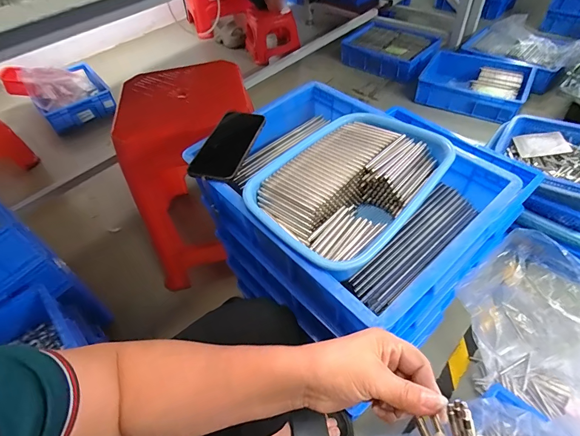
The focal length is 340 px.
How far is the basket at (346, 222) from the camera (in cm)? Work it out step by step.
Opposite edges: (410, 124), (297, 253)
True span ≈ 25.4 cm
Span in pixels = sqrt((410 - 297)^2 + (253 - 124)^2) = 171 px
Distance from the camera = focal length * true span / span in pixels = 340 * 25.4 / 171 = 50.5 cm
